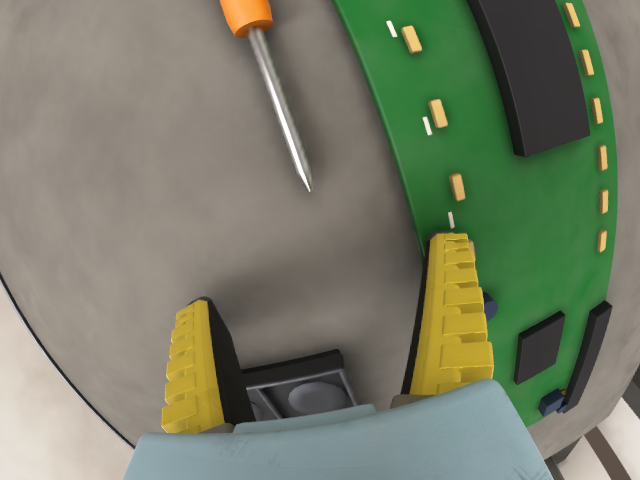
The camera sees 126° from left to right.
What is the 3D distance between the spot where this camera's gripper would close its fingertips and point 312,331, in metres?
0.03

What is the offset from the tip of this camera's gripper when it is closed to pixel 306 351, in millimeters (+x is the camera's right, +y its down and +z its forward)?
(-9, 41, 25)

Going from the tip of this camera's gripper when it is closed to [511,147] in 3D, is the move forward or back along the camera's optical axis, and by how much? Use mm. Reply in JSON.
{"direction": "back", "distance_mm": 24}

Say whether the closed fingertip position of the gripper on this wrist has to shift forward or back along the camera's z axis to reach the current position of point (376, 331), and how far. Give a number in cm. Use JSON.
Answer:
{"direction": "forward", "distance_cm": 2.1}

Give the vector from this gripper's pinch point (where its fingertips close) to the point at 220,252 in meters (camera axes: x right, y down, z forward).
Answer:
(-0.050, -0.019, 0.001)

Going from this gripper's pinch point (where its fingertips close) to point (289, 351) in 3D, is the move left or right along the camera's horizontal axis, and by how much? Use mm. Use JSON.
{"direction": "left", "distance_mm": 19}

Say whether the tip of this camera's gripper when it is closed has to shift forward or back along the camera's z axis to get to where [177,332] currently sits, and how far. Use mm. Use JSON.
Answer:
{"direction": "back", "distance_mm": 30}

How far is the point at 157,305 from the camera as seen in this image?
151 millimetres

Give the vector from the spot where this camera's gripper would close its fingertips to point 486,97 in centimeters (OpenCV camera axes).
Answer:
(7.5, -9.0, -3.2)

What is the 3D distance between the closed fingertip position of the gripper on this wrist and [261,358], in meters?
0.07

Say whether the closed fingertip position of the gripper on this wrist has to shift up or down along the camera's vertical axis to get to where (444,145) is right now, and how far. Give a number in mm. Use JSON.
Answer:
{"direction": "up", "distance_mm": 67}

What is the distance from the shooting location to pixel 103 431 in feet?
4.36

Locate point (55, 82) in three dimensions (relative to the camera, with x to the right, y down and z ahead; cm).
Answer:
(-15.4, -9.2, 10.0)

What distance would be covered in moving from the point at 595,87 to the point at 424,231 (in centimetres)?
14.6

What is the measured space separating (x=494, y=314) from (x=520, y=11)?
15.6cm

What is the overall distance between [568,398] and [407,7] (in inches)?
13.95

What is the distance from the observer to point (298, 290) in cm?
14.8

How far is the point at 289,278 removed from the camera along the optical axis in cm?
14.5

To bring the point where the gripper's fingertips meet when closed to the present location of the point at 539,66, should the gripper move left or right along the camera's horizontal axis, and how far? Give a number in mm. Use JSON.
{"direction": "right", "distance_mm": 101}

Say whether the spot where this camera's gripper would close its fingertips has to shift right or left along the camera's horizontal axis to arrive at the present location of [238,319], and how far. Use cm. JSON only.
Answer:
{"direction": "left", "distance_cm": 4.6}
